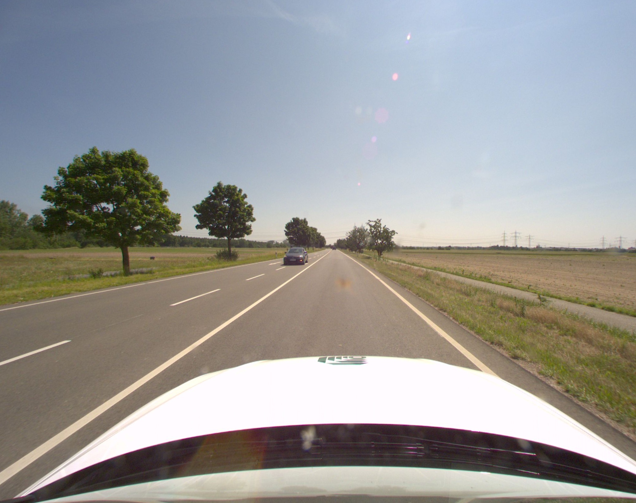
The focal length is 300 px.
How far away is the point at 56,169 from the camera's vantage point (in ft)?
54.1

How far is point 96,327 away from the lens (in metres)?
6.11

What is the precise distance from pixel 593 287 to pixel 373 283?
17787mm

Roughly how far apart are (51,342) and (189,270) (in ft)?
52.2

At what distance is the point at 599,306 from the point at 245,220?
99.3 ft

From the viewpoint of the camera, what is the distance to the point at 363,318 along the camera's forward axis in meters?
6.32

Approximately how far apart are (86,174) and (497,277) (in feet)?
99.9

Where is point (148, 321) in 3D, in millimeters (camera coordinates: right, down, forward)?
(-3495, 1440, 6473)

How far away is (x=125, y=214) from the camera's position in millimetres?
16238

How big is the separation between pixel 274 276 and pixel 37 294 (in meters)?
8.68

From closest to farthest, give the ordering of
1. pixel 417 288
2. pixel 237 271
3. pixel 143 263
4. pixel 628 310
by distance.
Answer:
1. pixel 417 288
2. pixel 628 310
3. pixel 237 271
4. pixel 143 263

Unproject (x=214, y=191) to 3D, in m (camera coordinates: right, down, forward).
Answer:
(-10.75, -6.20, 31.76)

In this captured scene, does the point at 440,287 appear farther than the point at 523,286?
No

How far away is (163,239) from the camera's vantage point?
64.8 ft

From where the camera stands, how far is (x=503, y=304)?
744 cm

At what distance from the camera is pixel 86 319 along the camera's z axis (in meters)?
6.85

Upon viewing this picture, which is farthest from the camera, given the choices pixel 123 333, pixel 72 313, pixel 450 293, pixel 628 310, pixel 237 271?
pixel 237 271

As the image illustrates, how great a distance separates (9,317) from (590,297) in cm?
2327

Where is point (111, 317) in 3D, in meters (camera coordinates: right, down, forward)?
(-4.44, 1.42, 6.81)

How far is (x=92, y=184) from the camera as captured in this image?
16.1 metres

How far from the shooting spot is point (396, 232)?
4030 cm

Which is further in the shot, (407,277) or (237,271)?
(237,271)

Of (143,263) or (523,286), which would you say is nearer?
(523,286)
